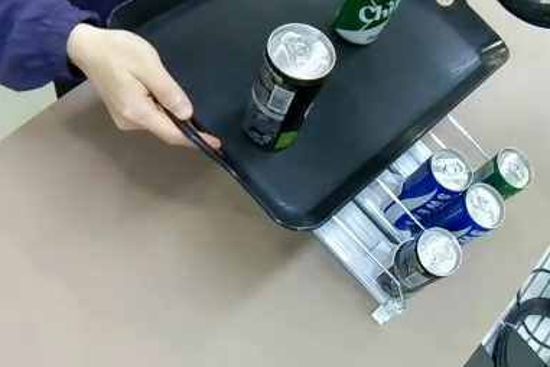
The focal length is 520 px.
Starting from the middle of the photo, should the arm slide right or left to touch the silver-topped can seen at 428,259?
right
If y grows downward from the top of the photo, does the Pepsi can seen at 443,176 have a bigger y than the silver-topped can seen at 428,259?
no
